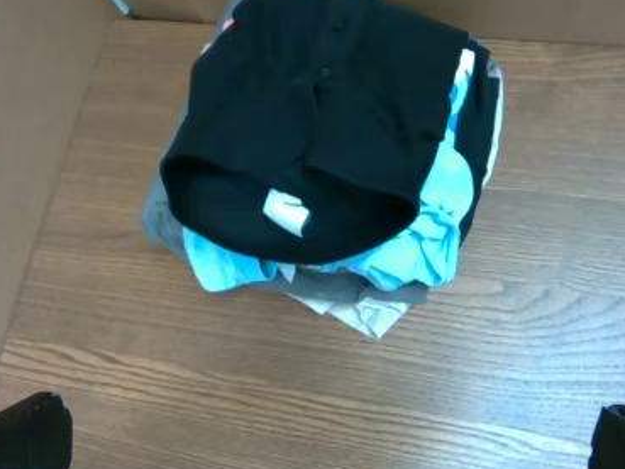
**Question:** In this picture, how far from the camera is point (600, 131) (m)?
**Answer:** 0.511 metres

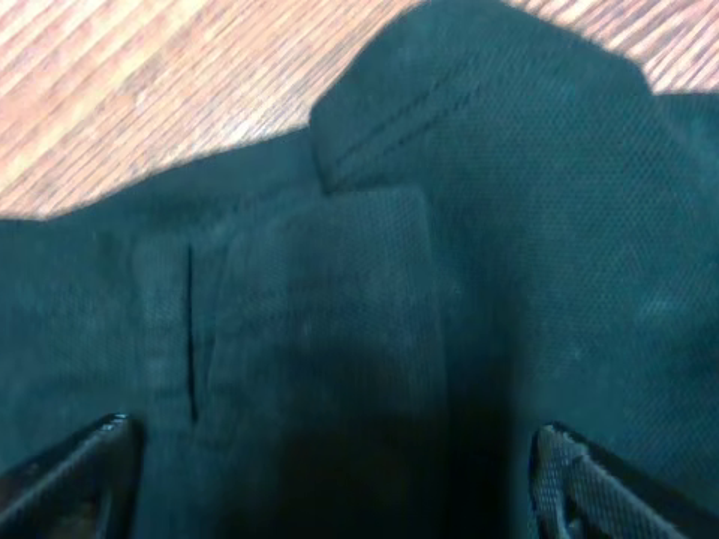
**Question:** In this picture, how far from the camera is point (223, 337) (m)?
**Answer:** 0.104 metres

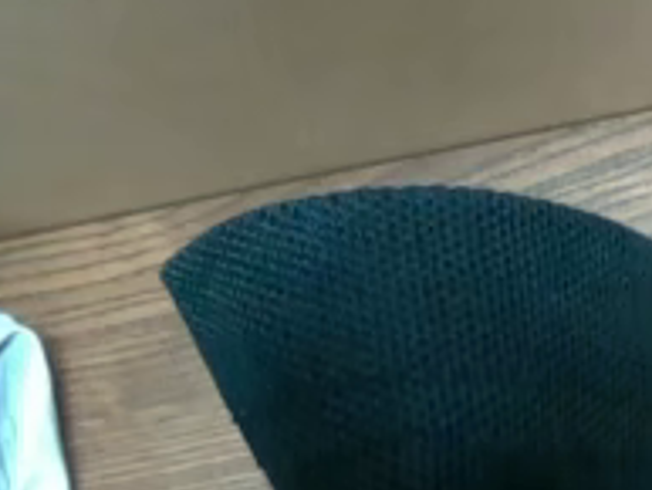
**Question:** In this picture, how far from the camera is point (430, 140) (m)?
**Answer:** 0.421 metres

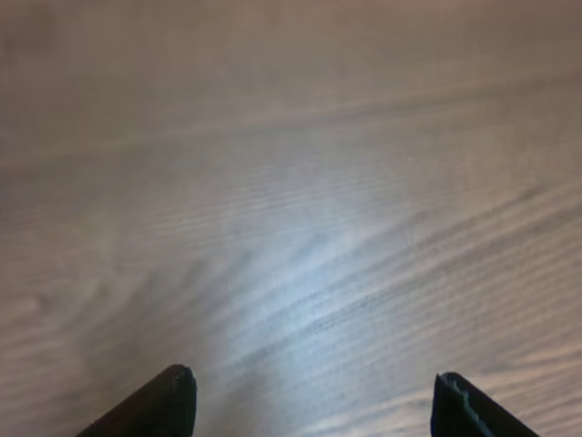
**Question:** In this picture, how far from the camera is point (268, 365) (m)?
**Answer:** 0.289 metres

